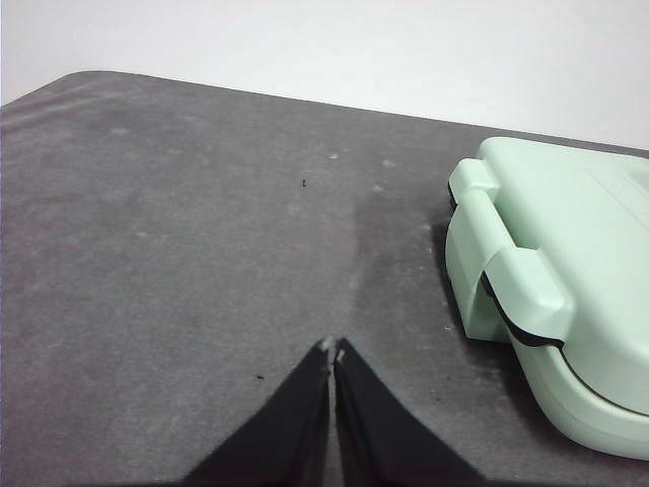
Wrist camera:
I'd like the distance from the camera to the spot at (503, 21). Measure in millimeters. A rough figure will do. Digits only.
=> 628
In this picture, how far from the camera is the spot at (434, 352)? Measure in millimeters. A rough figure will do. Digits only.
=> 289
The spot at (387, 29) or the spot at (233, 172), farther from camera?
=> spot at (387, 29)
